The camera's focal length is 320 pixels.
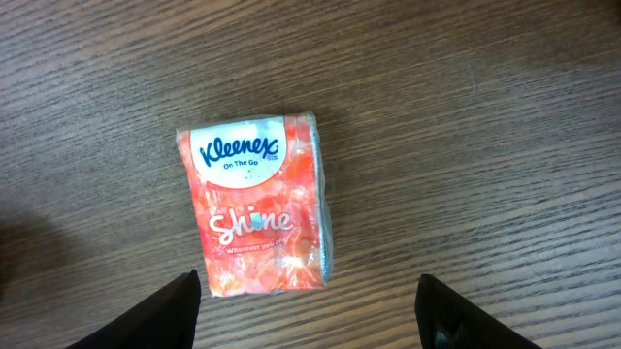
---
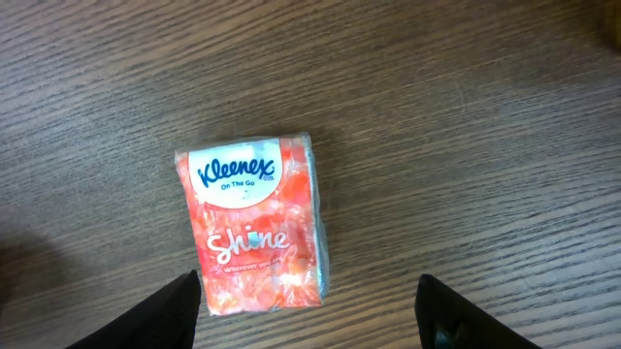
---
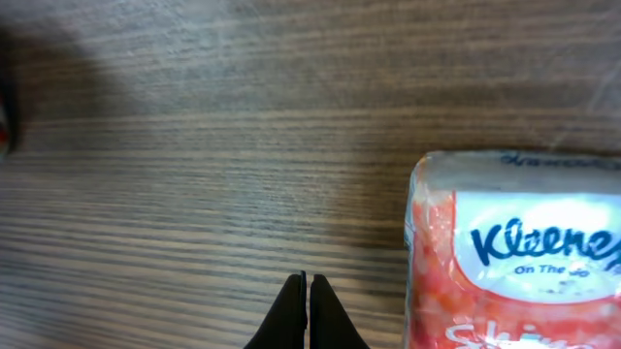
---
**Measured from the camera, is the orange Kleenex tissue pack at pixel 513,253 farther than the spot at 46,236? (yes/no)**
No

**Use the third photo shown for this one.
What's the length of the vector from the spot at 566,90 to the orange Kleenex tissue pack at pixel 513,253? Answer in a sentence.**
The distance of the spot at 566,90 from the orange Kleenex tissue pack at pixel 513,253 is about 1.6 inches.

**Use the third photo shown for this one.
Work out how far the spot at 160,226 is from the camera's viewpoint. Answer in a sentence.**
The spot at 160,226 lies at roughly 5.0 inches from the camera.

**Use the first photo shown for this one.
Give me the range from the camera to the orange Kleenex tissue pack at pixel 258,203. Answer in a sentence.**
Measured from the camera, the orange Kleenex tissue pack at pixel 258,203 is 4.9 inches away.

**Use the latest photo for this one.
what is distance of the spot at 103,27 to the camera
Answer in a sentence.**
The range from the camera to the spot at 103,27 is 3.8 inches.

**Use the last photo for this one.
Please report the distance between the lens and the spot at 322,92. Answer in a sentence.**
The image puts the spot at 322,92 at a depth of 3.4 inches.

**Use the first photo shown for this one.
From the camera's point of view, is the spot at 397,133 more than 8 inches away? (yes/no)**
No

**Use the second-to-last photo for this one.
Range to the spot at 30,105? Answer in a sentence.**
The z-distance from the camera to the spot at 30,105 is 5.8 inches.

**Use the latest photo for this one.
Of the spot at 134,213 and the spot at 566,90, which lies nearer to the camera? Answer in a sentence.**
Of the two, the spot at 134,213 and the spot at 566,90, the one nearest the camera is the spot at 566,90.

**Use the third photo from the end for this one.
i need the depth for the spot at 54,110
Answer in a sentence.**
The spot at 54,110 sits 5.7 inches from the camera.

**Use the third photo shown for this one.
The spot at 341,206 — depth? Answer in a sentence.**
Seen from the camera, the spot at 341,206 lies at a depth of 3.9 inches.

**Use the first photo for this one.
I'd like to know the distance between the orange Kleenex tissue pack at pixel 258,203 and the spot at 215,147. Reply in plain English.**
Straight-line distance, the orange Kleenex tissue pack at pixel 258,203 to the spot at 215,147: 1.1 inches.

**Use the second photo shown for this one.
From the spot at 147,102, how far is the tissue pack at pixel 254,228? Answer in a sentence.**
distance from the spot at 147,102 to the tissue pack at pixel 254,228 is roughly 3.1 inches

